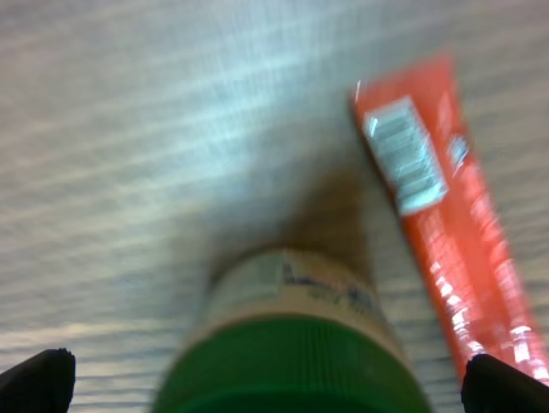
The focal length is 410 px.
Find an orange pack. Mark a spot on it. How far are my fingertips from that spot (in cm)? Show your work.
Where the fingertips would meet: pixel (270, 373), depth ~ 9.5 cm
Orange pack: pixel (409, 119), depth ~ 12.6 cm
Forward = object depth - fingertip depth = 12.6 - 9.5 = 3.1 cm
Right of the fingertips ~ 4.3 cm
Down from the fingertips ~ -6.7 cm
Total distance = sqrt(forward**2 + right**2 + down**2) = sqrt(3.1**2 + 4.3**2 + (-6.7)**2) = 8.5 cm
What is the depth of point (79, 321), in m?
0.156
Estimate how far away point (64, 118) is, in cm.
14.0
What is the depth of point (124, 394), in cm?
16.1
